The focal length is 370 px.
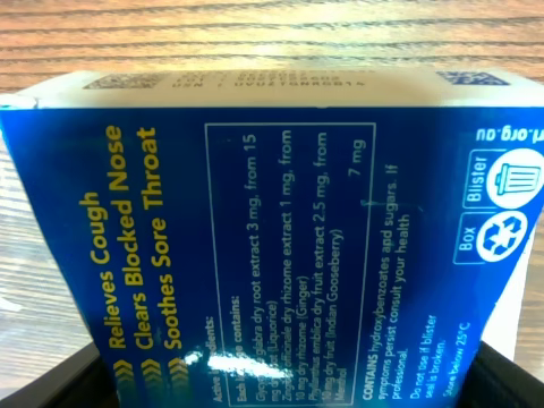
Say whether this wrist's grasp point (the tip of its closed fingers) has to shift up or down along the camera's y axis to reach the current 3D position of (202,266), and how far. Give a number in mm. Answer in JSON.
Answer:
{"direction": "up", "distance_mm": 25}

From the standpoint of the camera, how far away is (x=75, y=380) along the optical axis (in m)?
0.063

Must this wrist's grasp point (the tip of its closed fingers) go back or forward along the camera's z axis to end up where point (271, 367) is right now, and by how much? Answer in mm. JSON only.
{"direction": "back", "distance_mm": 28}

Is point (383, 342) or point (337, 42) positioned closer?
point (383, 342)

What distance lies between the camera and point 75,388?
6.2cm

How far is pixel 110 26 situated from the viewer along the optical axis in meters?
0.179

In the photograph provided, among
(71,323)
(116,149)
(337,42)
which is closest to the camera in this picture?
(116,149)

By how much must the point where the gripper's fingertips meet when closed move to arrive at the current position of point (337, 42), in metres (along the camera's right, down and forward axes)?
(0.027, -0.111, 0.077)

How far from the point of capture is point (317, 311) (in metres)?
0.061

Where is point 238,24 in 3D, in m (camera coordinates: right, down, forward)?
(-0.016, -0.085, 0.174)

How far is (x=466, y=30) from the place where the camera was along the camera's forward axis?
166 mm

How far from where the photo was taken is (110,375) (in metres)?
0.070

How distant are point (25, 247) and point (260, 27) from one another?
0.577 feet

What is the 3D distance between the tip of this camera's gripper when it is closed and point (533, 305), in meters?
0.173

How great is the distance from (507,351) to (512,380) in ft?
0.589

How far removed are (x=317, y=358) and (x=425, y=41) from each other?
0.160 metres

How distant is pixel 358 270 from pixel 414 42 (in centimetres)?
15.1

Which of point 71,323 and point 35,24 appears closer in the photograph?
point 35,24

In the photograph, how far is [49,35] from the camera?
0.183 m

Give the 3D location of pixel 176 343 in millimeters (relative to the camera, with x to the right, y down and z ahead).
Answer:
(-17, 24, 65)

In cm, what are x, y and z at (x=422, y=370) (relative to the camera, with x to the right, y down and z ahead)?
(2.8, 3.1, 6.6)

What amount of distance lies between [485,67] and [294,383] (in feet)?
0.563

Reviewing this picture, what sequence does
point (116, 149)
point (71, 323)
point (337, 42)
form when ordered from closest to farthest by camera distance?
1. point (116, 149)
2. point (337, 42)
3. point (71, 323)

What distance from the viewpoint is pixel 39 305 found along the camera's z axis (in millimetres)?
220

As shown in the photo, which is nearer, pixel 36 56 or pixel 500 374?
pixel 500 374

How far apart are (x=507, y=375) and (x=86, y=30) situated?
0.690ft

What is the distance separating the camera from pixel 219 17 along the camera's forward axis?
0.174m
